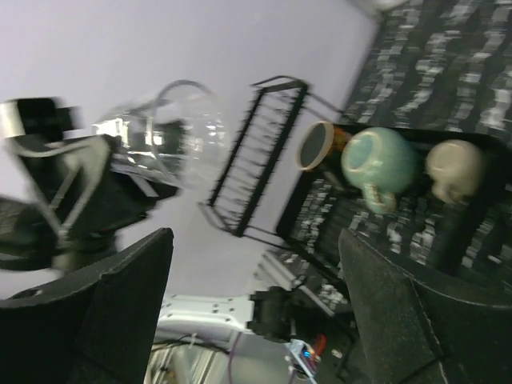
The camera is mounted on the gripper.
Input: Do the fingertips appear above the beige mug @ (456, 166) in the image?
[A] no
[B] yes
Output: A
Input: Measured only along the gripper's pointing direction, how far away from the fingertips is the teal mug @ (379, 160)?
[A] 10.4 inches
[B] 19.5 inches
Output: A
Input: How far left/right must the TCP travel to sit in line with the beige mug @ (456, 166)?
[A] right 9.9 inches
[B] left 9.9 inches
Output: A
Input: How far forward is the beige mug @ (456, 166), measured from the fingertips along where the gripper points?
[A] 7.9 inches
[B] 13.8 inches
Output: A
